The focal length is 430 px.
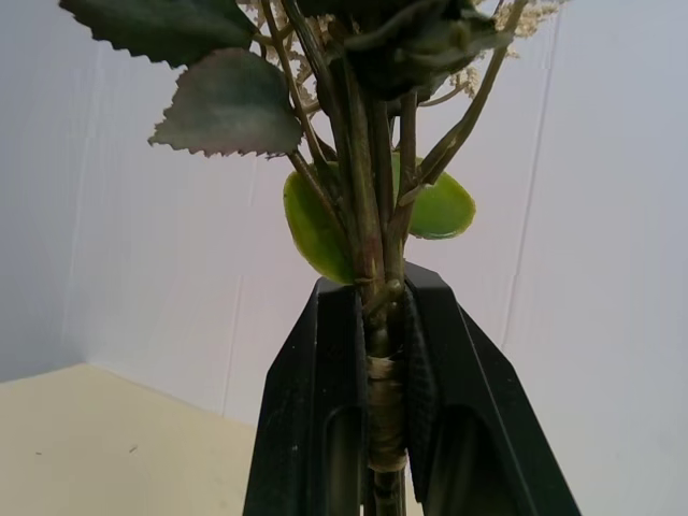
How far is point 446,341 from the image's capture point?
2.69 inches

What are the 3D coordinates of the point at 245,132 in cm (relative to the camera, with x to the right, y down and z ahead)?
(-1.7, -2.3, 7.9)

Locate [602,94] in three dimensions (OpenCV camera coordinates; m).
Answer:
(0.292, -0.180, 0.466)

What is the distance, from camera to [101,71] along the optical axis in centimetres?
76.7

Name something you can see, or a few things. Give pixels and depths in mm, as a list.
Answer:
- roses (364,129): 77 mm

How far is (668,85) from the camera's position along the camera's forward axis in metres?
0.444

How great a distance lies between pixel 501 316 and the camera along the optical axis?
514 millimetres

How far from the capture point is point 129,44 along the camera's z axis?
0.263ft

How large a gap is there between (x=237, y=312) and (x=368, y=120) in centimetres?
60.8

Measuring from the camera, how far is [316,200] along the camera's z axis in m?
0.085

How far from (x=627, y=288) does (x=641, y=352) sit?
71 mm

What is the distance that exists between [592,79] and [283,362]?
0.540 m

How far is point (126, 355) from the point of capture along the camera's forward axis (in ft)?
2.458

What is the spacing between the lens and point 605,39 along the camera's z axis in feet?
1.519

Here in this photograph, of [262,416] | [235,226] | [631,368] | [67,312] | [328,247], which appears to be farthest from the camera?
[67,312]

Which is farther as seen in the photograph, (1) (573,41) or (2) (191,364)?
(2) (191,364)

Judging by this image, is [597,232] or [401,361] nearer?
[401,361]
